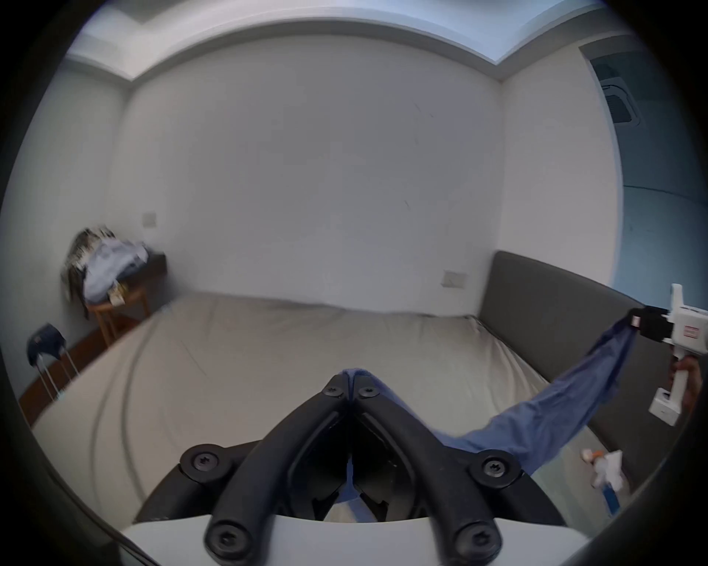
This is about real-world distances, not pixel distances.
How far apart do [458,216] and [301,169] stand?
95.9 cm

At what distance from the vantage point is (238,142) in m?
0.93

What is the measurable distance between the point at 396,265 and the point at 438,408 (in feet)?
2.69

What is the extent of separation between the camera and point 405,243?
3.852 ft

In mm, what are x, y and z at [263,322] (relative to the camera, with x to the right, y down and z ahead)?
(-450, 192, 967)

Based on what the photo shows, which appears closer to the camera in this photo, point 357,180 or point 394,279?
point 357,180

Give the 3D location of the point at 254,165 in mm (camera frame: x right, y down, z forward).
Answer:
(-568, -679, 991)

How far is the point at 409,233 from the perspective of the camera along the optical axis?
115.8 centimetres

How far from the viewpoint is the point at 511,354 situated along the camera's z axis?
877 millimetres

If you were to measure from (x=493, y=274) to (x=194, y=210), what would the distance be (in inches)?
77.13

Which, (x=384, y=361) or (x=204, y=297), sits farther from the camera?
(x=204, y=297)

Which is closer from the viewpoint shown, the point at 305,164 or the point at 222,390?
the point at 222,390

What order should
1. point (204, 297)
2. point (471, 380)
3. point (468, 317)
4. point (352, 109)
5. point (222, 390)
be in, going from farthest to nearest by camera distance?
point (468, 317) > point (204, 297) > point (352, 109) > point (471, 380) > point (222, 390)

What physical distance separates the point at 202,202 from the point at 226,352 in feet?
3.13

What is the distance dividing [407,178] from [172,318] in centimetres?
148.4

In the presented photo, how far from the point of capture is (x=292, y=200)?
1.07 metres

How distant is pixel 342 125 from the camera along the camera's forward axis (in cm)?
95.4

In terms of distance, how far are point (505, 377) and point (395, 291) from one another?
77.7 centimetres

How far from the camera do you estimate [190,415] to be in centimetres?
39.6

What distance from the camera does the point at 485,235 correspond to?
117.6 cm

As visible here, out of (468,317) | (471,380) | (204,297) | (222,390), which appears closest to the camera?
(222,390)

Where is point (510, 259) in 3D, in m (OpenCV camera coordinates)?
(0.915, -0.147, 1.005)

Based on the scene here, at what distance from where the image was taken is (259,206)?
106.6 centimetres
